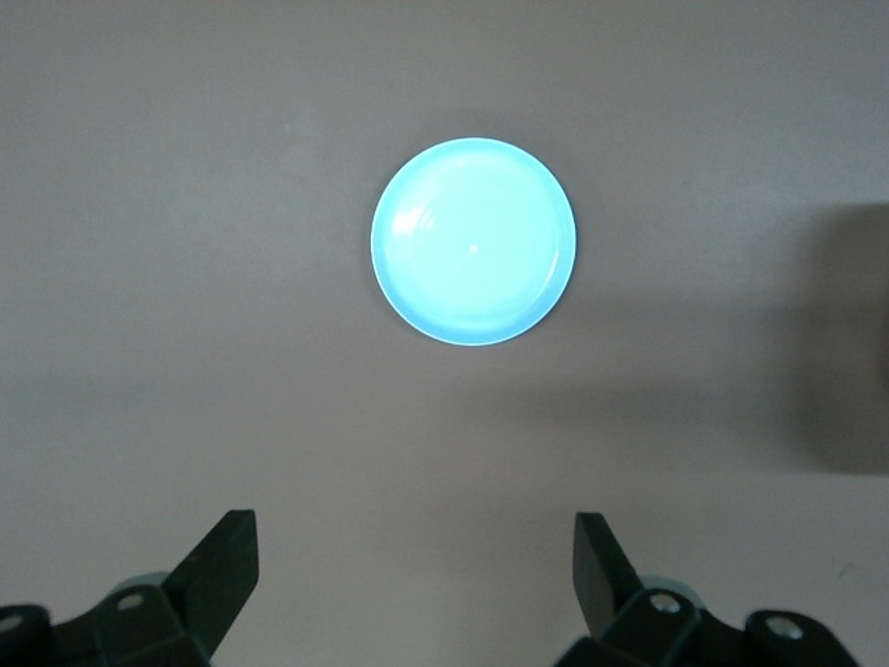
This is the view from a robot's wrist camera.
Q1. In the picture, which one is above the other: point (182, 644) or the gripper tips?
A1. In the picture, the gripper tips are above point (182, 644).

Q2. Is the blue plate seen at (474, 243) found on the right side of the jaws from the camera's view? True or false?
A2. true

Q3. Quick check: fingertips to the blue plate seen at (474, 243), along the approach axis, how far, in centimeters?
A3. About 34.7 centimeters along the axis.

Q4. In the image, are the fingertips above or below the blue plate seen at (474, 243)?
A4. The fingertips appear below the blue plate seen at (474, 243) in the image.

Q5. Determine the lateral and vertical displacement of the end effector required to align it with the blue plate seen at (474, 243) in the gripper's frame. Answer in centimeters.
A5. Shift 3.3 centimeters right and 12.1 centimeters up.

